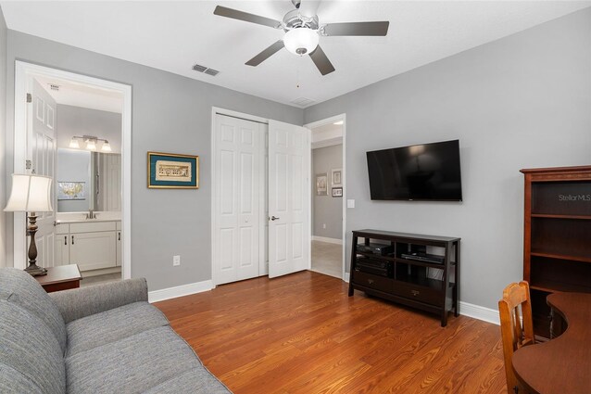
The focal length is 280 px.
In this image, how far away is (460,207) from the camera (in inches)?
119

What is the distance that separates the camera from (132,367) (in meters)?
1.29

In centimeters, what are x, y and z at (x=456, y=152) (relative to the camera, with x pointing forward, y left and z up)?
(291, -166, 46)

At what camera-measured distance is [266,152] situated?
4.40 m

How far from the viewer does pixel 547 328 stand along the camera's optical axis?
230 centimetres

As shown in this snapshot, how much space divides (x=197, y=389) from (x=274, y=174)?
3422 mm

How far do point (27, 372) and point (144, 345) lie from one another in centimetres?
62

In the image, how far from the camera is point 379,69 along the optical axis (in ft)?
11.2

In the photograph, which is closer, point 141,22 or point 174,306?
point 141,22

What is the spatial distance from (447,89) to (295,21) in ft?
6.48

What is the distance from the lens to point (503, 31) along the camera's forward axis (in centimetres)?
262

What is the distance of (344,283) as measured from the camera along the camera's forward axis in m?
4.06

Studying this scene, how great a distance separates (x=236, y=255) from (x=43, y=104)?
282 cm

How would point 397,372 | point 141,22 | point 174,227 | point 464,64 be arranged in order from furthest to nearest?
point 174,227, point 464,64, point 141,22, point 397,372

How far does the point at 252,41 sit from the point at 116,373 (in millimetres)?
2796

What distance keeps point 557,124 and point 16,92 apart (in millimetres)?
4867

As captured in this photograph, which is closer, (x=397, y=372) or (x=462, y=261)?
(x=397, y=372)

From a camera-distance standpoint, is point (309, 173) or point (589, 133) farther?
point (309, 173)

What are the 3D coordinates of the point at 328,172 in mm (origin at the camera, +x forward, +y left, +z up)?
(7646, -891, 654)

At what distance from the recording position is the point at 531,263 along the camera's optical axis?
237cm

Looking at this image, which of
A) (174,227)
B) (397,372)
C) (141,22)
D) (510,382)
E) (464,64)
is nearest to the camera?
(510,382)

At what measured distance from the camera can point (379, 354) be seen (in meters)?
2.23

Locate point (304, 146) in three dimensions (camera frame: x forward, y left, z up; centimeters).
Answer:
(478, -15, 87)
